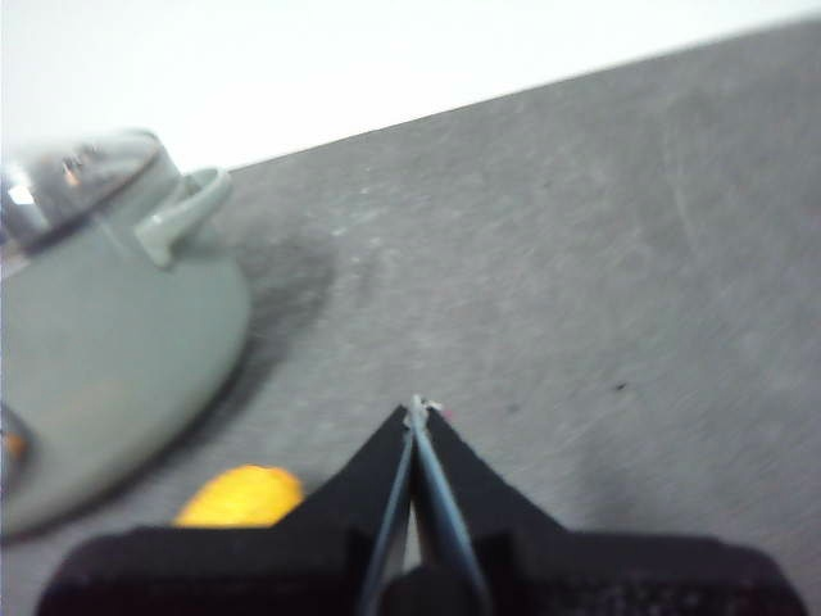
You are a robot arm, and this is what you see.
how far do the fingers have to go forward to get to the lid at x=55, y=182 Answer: Approx. 29 cm.
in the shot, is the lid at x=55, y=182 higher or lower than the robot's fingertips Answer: The lid at x=55, y=182 is higher in the shot.
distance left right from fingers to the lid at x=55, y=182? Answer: It comes to 25 cm to the left.
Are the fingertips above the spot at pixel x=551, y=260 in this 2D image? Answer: No.
